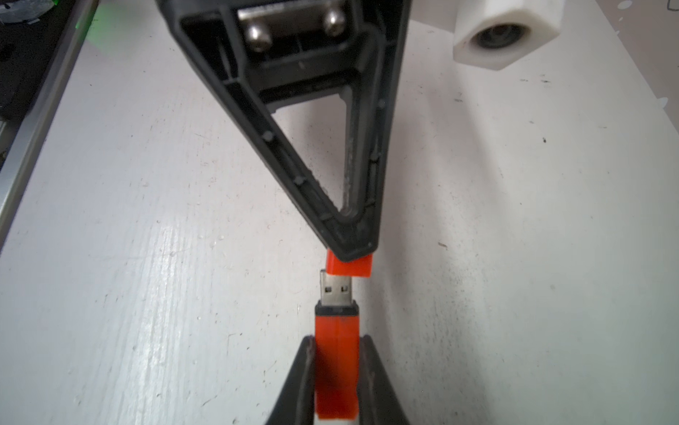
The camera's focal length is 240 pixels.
Query: Say whether pixel x=131, y=44 sits closer to the lens than the orange cover @ x=350, y=267 does.
Result: No.
Query: I'd like the distance from the camera to the orange usb drive @ x=337, y=367. Use mm.
Result: 91 millimeters.
Query: distance from camera to pixel x=578, y=294? Use mm.
Result: 219 millimeters.
Query: Would you say pixel x=92, y=293 or pixel x=532, y=139 is farther from the camera?
Result: Pixel x=532, y=139.
Query: Find out if pixel x=425, y=281 is farther than 300 millimeters from the camera
Result: No.
Query: Roughly how far is the orange usb drive @ x=337, y=367 from the orange cover @ x=350, y=267 in the actual scene? Use mm.
Result: 35 millimeters.
